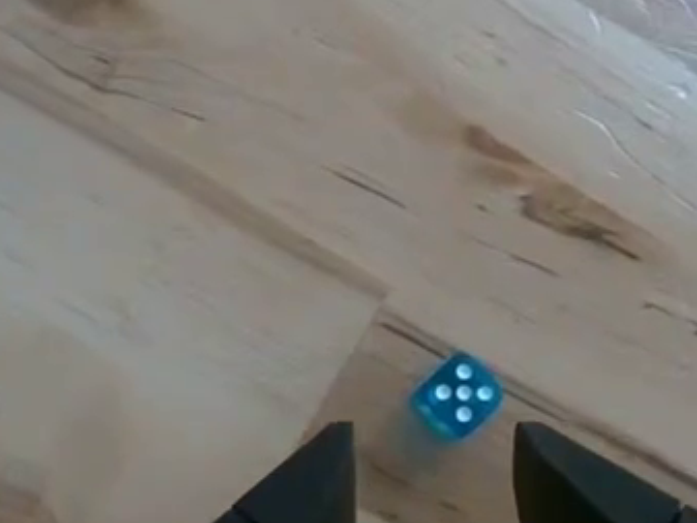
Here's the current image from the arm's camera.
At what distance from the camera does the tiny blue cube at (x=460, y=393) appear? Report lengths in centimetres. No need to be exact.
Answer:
From where the picture was taken, the tiny blue cube at (x=460, y=393) is about 13cm away.
